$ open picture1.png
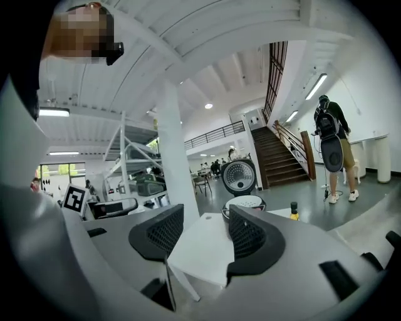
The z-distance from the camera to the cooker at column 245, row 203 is 612 mm.
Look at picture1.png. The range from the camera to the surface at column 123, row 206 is 165 mm.
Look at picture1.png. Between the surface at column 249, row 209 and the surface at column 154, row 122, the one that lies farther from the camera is the surface at column 154, row 122.
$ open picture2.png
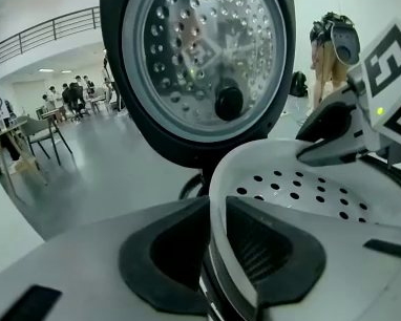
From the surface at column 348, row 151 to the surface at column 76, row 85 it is 5699 mm.
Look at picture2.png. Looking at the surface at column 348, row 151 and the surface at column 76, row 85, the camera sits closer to the surface at column 348, row 151.
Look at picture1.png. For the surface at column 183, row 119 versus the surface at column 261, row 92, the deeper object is the surface at column 183, row 119.
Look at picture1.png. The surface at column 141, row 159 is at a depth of 944 mm.
